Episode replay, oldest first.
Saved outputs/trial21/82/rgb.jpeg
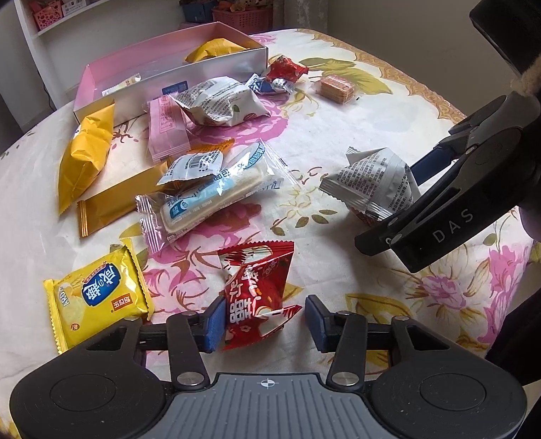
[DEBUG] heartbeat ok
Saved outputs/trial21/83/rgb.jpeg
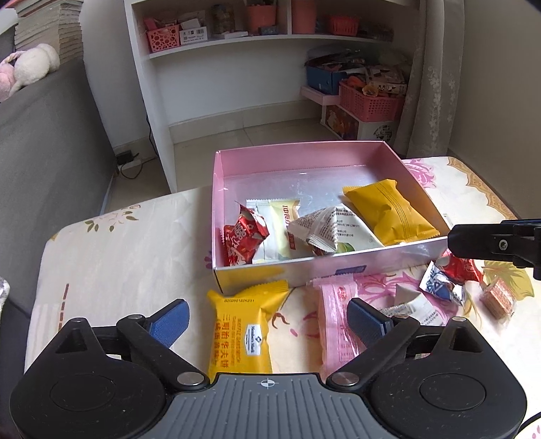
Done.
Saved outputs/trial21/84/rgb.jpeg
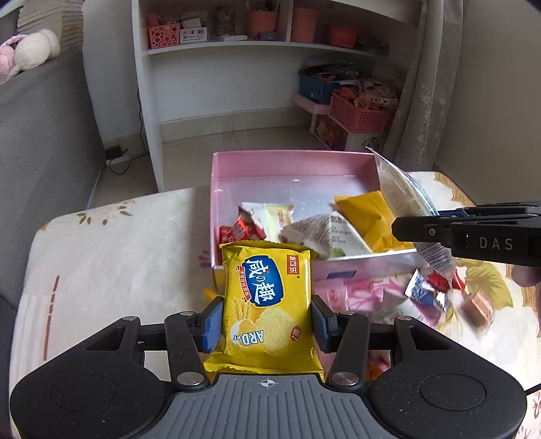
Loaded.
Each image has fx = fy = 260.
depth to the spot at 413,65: 25in
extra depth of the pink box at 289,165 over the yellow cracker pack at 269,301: 10in
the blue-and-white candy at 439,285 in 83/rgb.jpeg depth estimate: 9in
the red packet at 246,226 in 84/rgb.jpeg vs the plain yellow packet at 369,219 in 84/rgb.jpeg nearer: the red packet
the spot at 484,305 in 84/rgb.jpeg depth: 9in
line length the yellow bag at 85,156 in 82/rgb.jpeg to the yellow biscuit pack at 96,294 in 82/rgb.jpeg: 5in
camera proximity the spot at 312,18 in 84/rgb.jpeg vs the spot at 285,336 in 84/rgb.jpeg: the spot at 285,336 in 84/rgb.jpeg
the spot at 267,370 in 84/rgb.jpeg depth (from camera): 5in
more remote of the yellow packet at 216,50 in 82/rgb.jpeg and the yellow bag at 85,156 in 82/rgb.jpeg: the yellow packet
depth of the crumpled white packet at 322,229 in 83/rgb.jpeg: 9in
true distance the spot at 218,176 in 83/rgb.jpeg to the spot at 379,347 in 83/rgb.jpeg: 11in
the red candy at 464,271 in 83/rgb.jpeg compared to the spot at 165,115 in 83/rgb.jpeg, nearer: the red candy at 464,271 in 83/rgb.jpeg
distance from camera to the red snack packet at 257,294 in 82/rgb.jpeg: 5in
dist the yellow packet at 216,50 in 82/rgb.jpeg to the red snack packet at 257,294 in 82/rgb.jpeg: 12in
